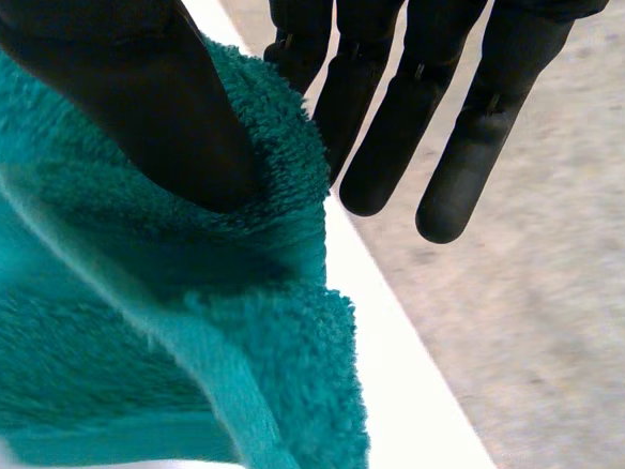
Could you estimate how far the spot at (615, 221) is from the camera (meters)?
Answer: 0.457
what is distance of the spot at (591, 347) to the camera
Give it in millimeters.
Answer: 486
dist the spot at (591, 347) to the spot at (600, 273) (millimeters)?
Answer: 88
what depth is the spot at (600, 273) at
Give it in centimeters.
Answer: 47.1
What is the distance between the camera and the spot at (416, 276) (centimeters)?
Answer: 59.0
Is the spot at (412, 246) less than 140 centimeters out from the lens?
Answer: Yep.
